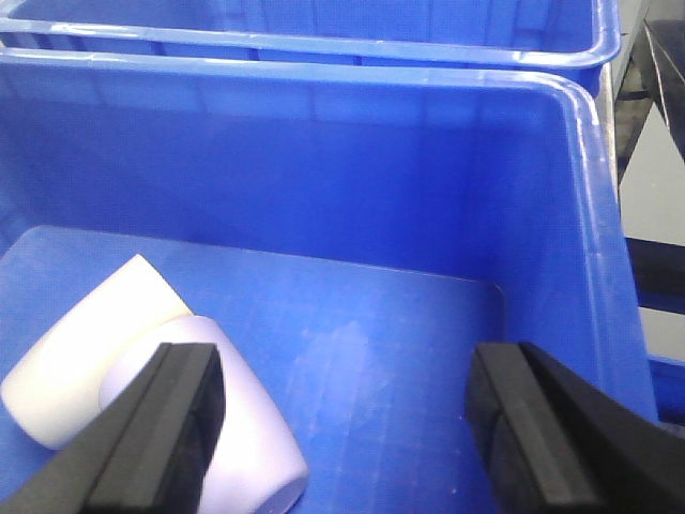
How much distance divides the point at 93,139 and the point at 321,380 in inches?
8.87

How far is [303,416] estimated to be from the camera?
32.8 centimetres

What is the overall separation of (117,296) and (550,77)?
26.7 cm

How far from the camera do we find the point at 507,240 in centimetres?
34.0

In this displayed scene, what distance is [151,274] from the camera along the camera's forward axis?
314mm

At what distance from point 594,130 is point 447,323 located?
0.167 m

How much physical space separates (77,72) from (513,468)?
336 millimetres

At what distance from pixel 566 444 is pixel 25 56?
36.9cm

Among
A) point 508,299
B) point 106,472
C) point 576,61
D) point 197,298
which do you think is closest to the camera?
point 106,472

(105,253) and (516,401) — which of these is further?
(105,253)

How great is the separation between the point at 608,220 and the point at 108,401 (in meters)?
0.255

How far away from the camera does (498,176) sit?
1.019 feet

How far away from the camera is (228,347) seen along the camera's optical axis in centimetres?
30.0

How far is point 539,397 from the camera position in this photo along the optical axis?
95 mm

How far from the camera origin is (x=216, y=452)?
25.6 centimetres

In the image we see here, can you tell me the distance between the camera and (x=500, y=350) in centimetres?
10.9

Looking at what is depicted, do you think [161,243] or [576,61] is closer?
[576,61]

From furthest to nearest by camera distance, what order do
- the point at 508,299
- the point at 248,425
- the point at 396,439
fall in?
1. the point at 508,299
2. the point at 396,439
3. the point at 248,425

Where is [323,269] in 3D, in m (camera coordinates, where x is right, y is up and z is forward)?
(-0.015, -0.024, 0.401)

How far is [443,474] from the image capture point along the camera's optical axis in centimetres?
29.8

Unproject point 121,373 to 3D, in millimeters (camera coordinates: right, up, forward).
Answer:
(-116, -71, 278)

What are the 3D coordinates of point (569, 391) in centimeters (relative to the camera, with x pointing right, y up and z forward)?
(3.9, -2.6, 9.1)

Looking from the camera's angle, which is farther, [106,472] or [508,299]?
[508,299]
